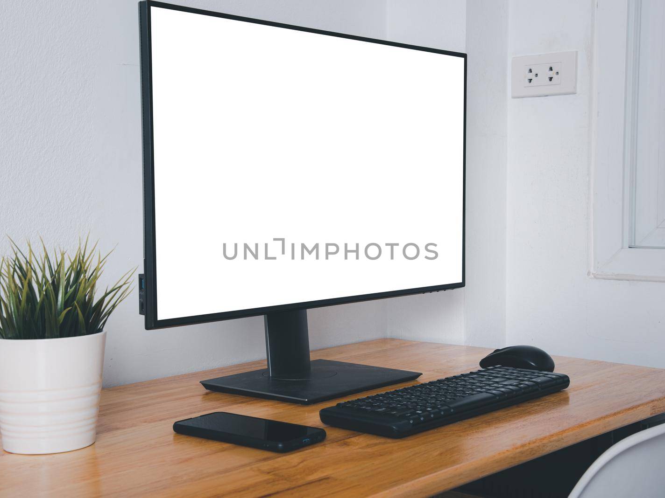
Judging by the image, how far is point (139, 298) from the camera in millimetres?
904

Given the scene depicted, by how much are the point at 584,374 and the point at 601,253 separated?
0.40m

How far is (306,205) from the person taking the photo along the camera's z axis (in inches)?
42.9

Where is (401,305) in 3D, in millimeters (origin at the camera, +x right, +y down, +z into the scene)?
(160, 131, 1672)

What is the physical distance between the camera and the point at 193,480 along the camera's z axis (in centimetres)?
69

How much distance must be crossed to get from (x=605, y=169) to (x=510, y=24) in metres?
0.40

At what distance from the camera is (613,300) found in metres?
1.52

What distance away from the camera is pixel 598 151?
1.53 m

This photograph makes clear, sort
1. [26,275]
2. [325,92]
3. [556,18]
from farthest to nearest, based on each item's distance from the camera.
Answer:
1. [556,18]
2. [325,92]
3. [26,275]

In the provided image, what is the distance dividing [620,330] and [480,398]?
70cm

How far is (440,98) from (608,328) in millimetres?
625

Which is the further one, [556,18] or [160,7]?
[556,18]

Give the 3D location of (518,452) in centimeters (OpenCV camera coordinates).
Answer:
(20, 22, 79)

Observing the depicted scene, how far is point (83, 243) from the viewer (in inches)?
44.1

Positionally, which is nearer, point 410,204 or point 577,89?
point 410,204

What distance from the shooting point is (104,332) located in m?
0.82

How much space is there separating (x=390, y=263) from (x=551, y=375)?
32 centimetres

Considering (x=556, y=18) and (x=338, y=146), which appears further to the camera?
(x=556, y=18)

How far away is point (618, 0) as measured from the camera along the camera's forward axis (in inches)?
58.5

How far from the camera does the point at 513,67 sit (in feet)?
5.37

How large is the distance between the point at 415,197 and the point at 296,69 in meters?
0.33

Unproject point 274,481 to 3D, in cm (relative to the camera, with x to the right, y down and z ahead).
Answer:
(-5, 22, 69)

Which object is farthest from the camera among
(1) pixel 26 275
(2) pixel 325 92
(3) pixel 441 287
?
(3) pixel 441 287
